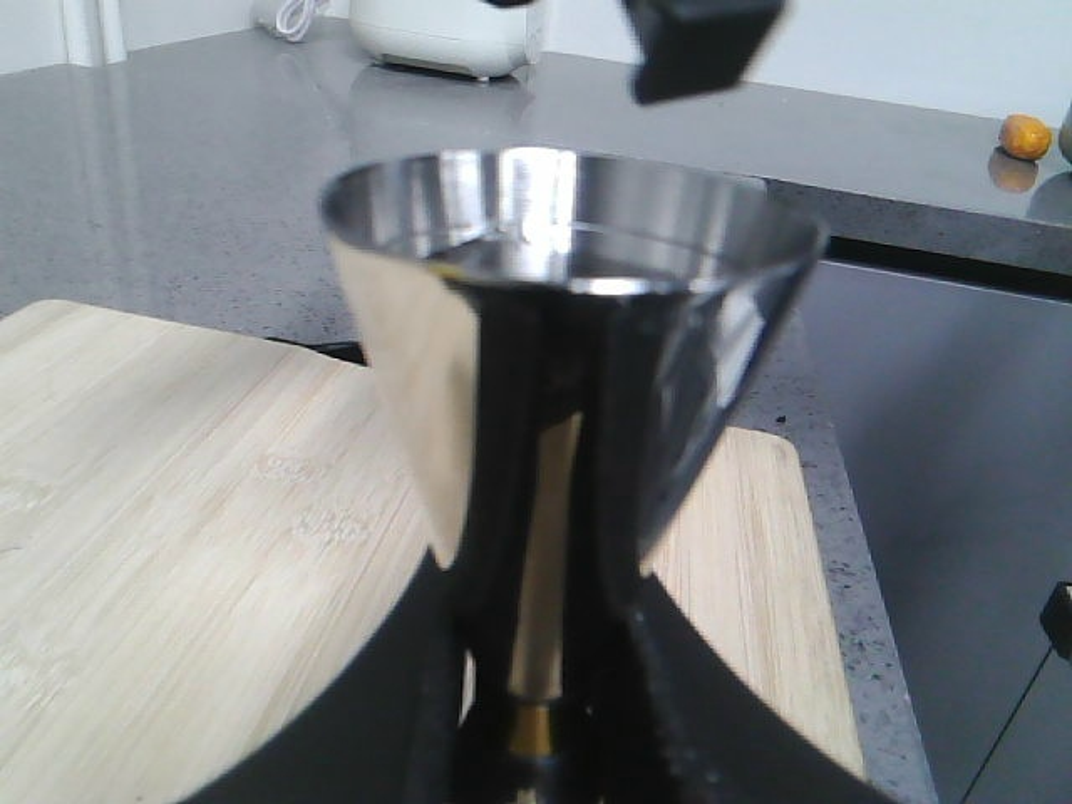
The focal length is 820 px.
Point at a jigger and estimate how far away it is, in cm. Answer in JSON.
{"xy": [566, 310], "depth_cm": 6.2}
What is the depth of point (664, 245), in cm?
11.6
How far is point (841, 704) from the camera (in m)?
0.18
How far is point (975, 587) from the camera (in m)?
0.79
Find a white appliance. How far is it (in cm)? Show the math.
Location: (471, 37)
Edge pixels: (357, 39), (541, 39)
Size in the image = 541 - 357 = 184 px
Actual size ≈ 20.7 cm
Distance from the camera = focal length * actual size / size in the image = 820 * 20.7 / 184 = 92.2 cm
